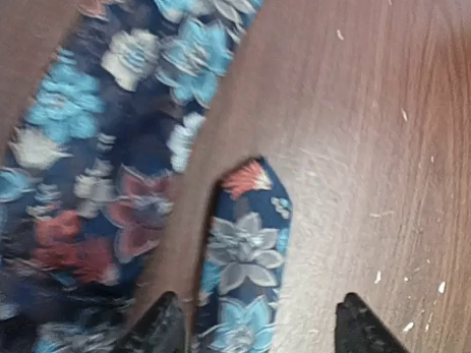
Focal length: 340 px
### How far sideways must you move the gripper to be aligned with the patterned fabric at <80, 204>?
6.7 centimetres left

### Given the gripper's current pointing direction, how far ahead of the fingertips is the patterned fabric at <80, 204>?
3.1 centimetres

